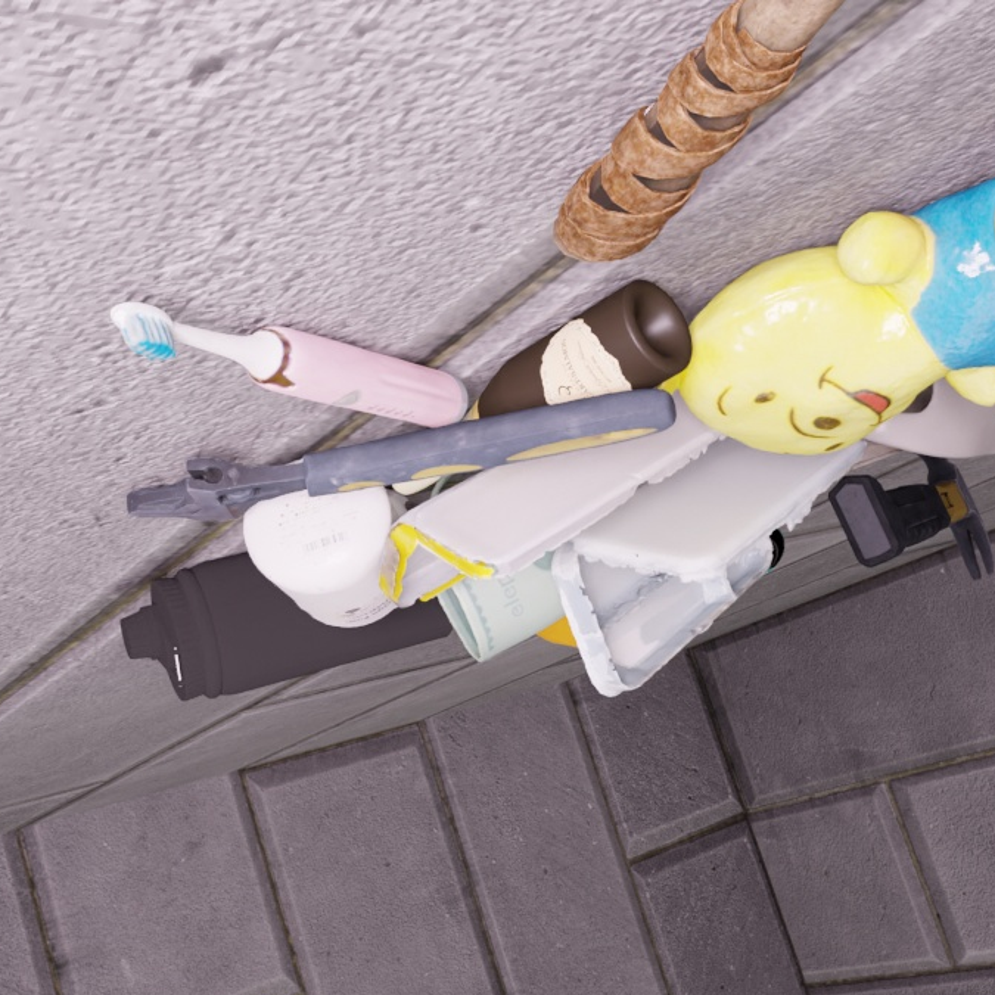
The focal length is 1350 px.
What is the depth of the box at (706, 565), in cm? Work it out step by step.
Edge pixels: (590, 681), (862, 442)
Real size across the view ≈ 20.3 cm
Apparent size = sqrt((862 - 590)^2 + (681 - 442)^2) = 362 px
Distance from the camera = focal length * real size / apparent size = 1350 * 20.3 / 362 = 75.7 cm
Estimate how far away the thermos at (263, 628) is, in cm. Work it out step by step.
Edge pixels: (166, 672), (437, 601)
Real size across the view ≈ 17.9 cm
Apparent size = sqrt((437 - 166)^2 + (672 - 601)^2) = 280 px
Distance from the camera = focal length * real size / apparent size = 1350 * 17.9 / 280 = 86.3 cm
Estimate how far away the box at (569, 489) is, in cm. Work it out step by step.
Edge pixels: (381, 565), (720, 436)
Real size across the view ≈ 19.0 cm
Apparent size = sqrt((720 - 381)^2 + (565 - 436)^2) = 363 px
Distance from the camera = focal length * real size / apparent size = 1350 * 19.0 / 363 = 70.7 cm
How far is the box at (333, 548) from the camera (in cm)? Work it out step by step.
Edge pixels: (247, 552), (394, 552)
Real size across the view ≈ 8.2 cm
Apparent size = 394 - 247 = 147 px
Distance from the camera = focal length * real size / apparent size = 1350 * 8.2 / 147 = 75.3 cm
